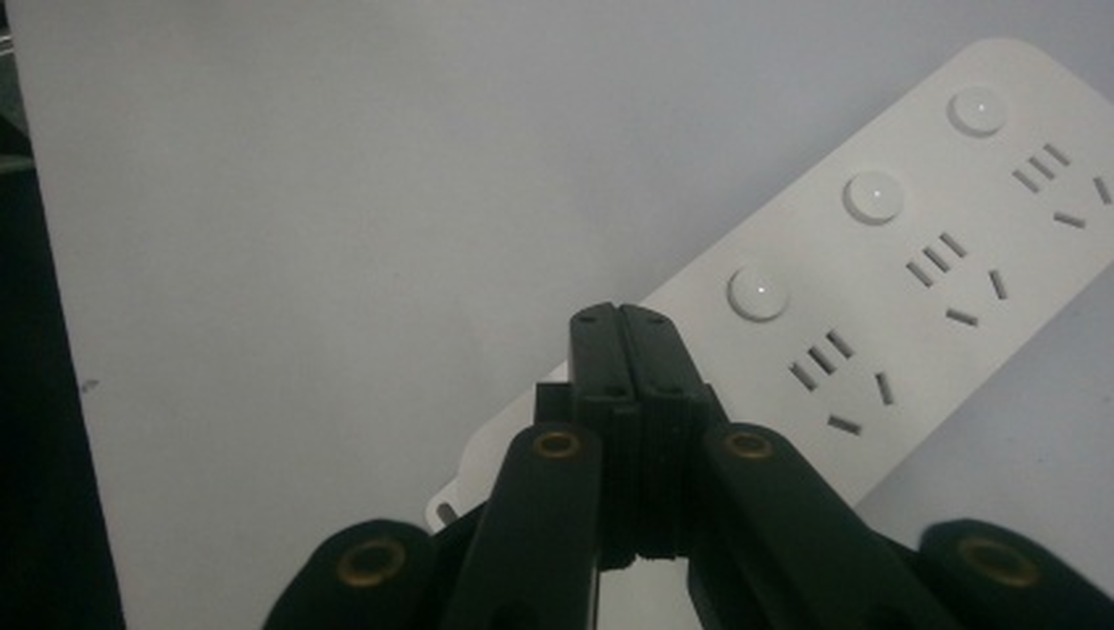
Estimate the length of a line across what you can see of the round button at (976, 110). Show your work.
Physical size ≈ 1.3 cm
Edges: (960, 94), (995, 129)
Size in pixels = sqrt((995 - 960)^2 + (129 - 94)^2) = 49 px
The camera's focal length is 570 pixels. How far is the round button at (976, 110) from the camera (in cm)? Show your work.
Depth = focal length * physical size / size in pixels = 570 * 1.3 / 49 = 15.1 cm
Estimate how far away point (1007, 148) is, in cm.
15.4
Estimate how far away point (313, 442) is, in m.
0.16
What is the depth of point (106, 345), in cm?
16.9
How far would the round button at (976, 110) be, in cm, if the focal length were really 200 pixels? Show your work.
Depth = focal length * physical size / size in pixels = 200 * 1.3 / 49 = 5.3 cm
